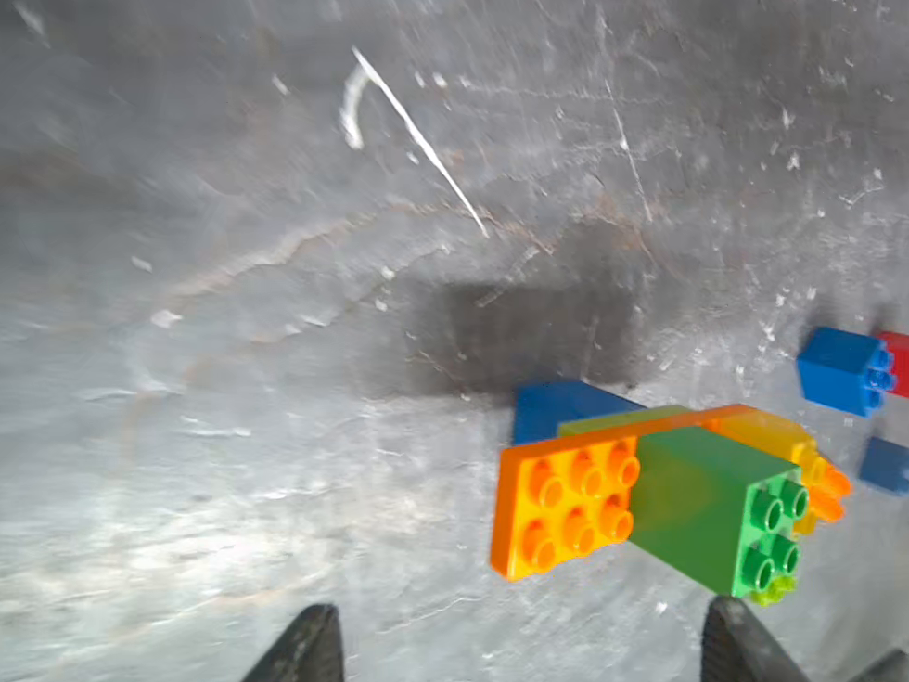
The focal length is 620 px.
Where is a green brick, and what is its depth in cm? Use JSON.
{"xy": [718, 507], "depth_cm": 16.9}
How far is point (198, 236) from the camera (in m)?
0.162
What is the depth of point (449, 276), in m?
0.212
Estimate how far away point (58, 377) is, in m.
0.147
